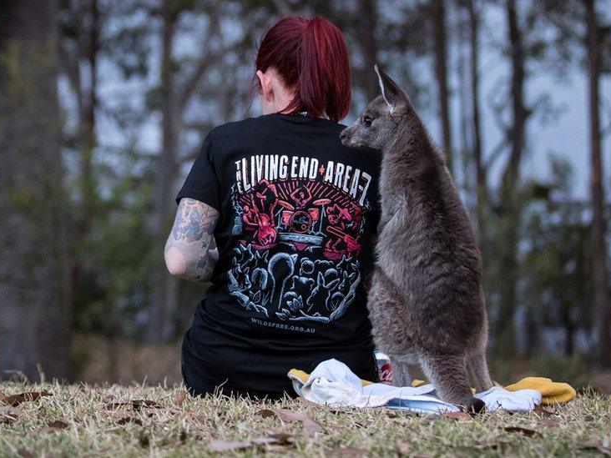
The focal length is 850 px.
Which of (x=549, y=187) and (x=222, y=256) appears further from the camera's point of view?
(x=549, y=187)

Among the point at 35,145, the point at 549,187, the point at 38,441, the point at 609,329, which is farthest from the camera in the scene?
the point at 549,187

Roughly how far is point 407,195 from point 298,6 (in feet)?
49.3

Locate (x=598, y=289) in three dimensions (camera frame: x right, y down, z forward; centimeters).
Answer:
(437, 90, 1266)

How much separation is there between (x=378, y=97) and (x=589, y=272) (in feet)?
37.0

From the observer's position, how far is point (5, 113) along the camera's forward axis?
1095cm

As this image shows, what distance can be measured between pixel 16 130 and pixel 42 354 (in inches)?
113

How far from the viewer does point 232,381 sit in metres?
4.36

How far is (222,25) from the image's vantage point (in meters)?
22.3

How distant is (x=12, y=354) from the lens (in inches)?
439

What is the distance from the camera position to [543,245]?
1387cm

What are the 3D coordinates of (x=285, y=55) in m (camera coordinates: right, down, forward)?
(-0.10, -0.89, 4.38)

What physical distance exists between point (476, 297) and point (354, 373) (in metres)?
0.78

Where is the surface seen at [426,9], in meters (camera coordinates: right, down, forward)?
(2.40, -4.34, 16.83)

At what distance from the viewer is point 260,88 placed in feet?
14.9

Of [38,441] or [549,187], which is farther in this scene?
[549,187]

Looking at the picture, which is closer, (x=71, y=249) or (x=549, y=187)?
(x=71, y=249)

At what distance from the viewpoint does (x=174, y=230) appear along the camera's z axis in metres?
4.27

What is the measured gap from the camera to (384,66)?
800 inches

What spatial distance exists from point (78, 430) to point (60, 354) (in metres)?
8.02

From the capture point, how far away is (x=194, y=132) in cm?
2656

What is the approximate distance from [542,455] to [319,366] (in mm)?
1347

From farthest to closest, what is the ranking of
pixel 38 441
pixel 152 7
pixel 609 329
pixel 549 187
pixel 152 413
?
pixel 152 7, pixel 549 187, pixel 609 329, pixel 152 413, pixel 38 441
